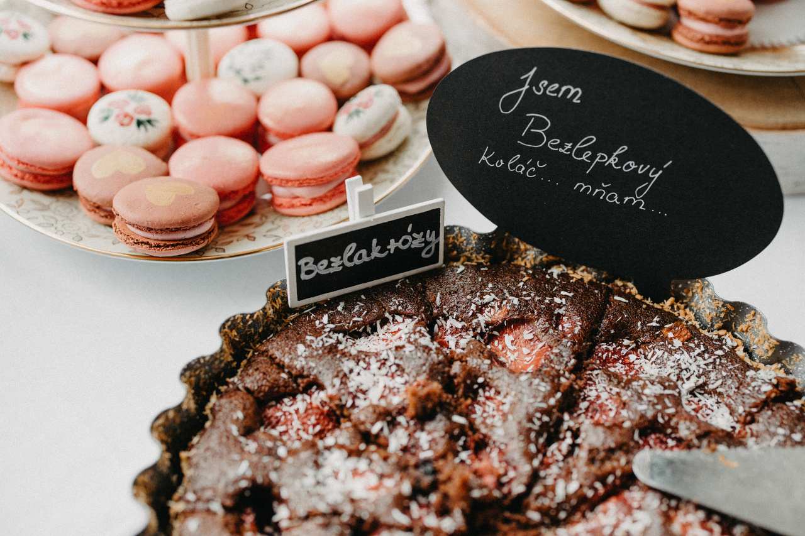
[request] what is distance of the small rectangular chalkboard sign at column 364, row 252 to the camera
Answer in a sentence.
[reply] The small rectangular chalkboard sign at column 364, row 252 appears at a camera distance of 35.4 centimeters.
[request] Which is closer: the macaron with floral painting at column 132, row 120, the brown macaron at column 165, row 215? Answer in a sentence.
[reply] Depth-wise, of the macaron with floral painting at column 132, row 120 and the brown macaron at column 165, row 215, the nearer is the brown macaron.
[request] depth of the pink macaron shell at column 309, row 159
Answer in a sentence.
[reply] The pink macaron shell at column 309, row 159 lies at roughly 41.5 centimeters from the camera.
[request] Length of the straight line joining the black oval chalkboard sign at column 604, row 164 and the pink macaron shell at column 309, row 159? Answer in a sentence.
[reply] The pink macaron shell at column 309, row 159 lies at a distance from the black oval chalkboard sign at column 604, row 164 of about 13.9 centimeters.
[request] I need to know which is nearer the camera, the point at column 197, row 249 or the black oval chalkboard sign at column 604, row 164. Answer in a sentence.
[reply] Between the point at column 197, row 249 and the black oval chalkboard sign at column 604, row 164, the one more in the foreground is the black oval chalkboard sign at column 604, row 164.
